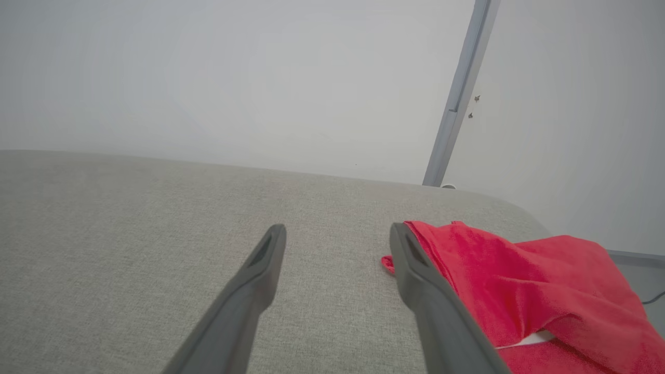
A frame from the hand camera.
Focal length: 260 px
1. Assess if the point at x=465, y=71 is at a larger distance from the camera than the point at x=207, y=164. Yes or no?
Yes
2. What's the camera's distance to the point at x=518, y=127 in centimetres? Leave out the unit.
60.0
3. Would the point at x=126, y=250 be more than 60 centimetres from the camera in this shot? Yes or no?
No
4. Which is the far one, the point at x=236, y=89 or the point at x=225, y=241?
point at x=236, y=89
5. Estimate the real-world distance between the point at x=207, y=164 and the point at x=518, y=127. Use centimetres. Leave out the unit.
68.5
